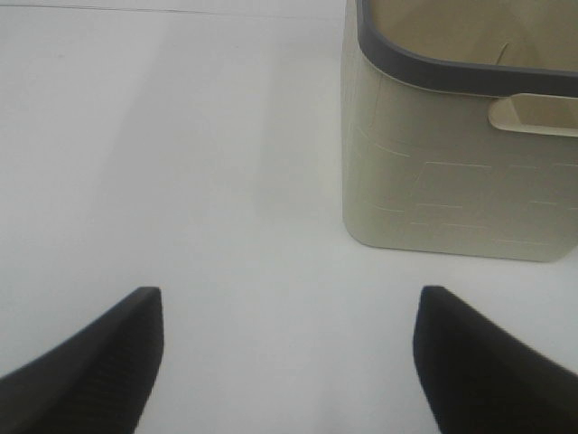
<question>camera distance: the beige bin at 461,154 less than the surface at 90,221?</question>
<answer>Yes.</answer>
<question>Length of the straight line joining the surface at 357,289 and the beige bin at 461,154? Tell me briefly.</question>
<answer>About 14.6cm.</answer>
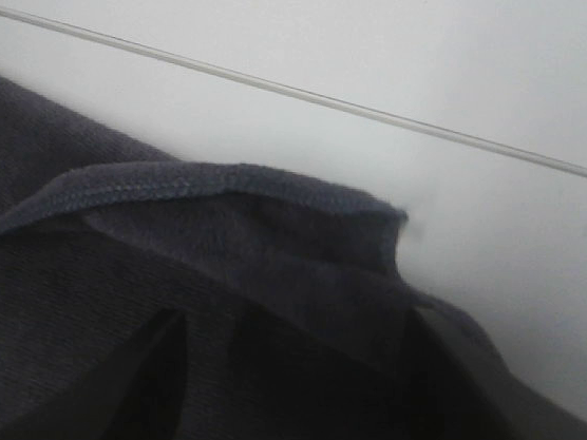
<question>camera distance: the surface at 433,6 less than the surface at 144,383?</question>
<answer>No.</answer>
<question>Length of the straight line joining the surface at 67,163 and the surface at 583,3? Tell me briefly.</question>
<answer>About 19.6cm.</answer>
